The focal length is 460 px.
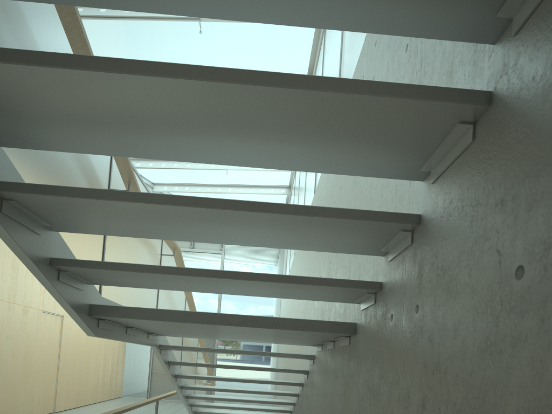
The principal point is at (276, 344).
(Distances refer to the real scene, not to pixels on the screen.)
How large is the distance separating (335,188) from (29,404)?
721 centimetres

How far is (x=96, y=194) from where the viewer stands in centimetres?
160

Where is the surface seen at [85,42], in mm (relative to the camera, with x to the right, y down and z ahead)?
(-821, -1300, 1973)

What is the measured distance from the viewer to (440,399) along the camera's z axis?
135cm

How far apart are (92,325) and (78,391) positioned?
890 cm

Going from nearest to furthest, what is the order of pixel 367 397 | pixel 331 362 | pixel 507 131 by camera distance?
pixel 507 131, pixel 367 397, pixel 331 362

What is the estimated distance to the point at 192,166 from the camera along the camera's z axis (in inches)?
438

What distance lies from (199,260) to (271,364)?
402 cm

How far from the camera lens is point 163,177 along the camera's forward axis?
40.4ft

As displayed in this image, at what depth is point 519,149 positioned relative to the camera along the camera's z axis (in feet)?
3.31

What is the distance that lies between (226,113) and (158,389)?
13.6 metres

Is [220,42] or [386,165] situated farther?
[220,42]

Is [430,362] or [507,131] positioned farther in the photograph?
[430,362]

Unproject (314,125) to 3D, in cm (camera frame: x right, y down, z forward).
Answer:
(11, -63, 131)

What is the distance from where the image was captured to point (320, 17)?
3.65 ft

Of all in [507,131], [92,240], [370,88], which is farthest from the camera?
[92,240]

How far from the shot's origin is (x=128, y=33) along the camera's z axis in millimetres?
6660

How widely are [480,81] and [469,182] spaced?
0.87 feet

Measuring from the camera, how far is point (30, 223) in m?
1.86

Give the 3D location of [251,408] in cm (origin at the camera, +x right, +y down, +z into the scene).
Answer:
(-37, 96, 682)

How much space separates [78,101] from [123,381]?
1374 cm

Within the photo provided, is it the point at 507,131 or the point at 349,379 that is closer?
the point at 507,131

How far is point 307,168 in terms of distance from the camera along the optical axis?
63.0 inches
